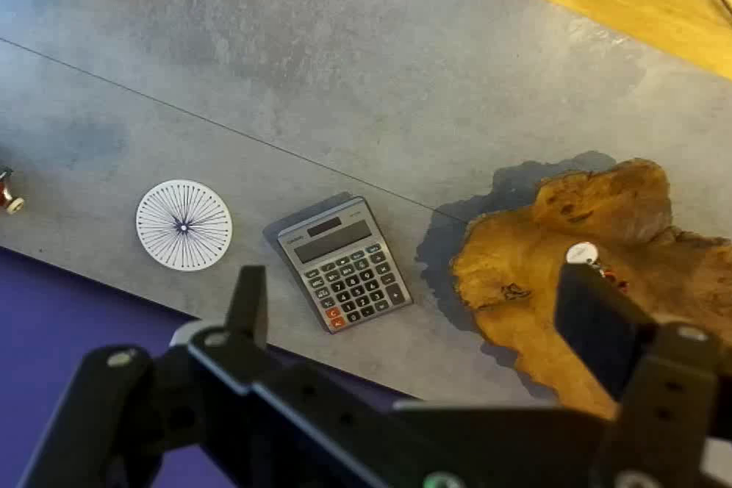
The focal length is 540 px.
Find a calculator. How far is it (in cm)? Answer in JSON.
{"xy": [333, 246], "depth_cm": 57.8}
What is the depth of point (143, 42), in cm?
53.0
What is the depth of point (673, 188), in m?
0.55
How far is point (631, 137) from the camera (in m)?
0.53
